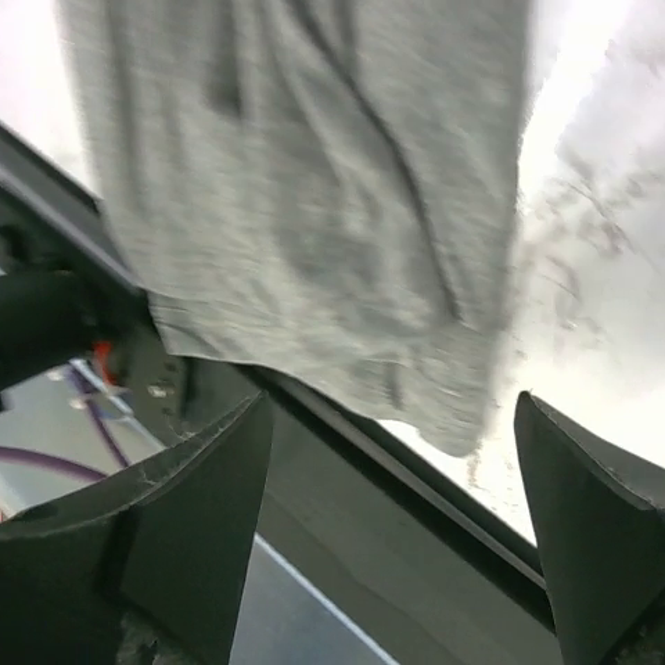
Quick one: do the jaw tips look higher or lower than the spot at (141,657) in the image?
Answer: The jaw tips are higher in the image.
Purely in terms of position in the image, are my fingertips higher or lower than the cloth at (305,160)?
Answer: In the image, the fingertips appear lower than the cloth at (305,160).
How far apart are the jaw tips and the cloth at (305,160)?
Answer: Distance is 10.6 cm.
